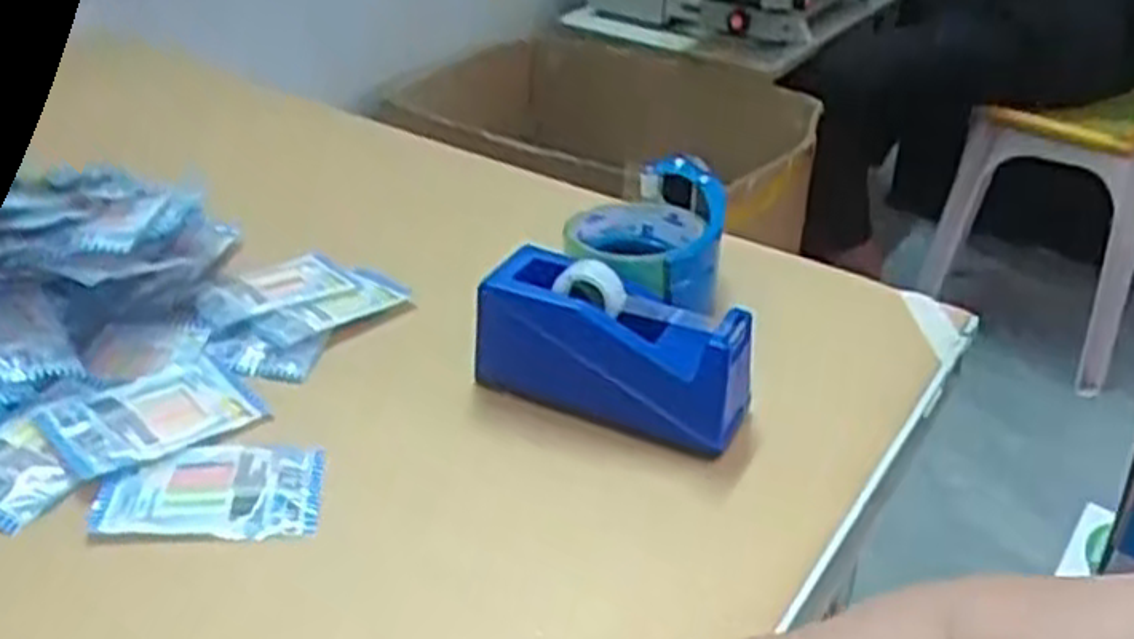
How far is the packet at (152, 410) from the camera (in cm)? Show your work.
Edge pixels: (52, 446), (245, 385)
Real span: about 10.7 cm
Span in the image = sqrt((245 - 52)^2 + (446 - 385)^2) = 202 px
Focal length: about 1080 px
Distance from the camera = focal length * real span / span in the image = 1080 * 10.7 / 202 = 57.2 cm
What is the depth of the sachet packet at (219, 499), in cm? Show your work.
Edge pixels: (98, 489), (321, 497)
Real span: about 10.9 cm
Span in the image = sqrt((321 - 98)^2 + (497 - 489)^2) = 223 px
Distance from the camera = focal length * real span / span in the image = 1080 * 10.9 / 223 = 52.8 cm
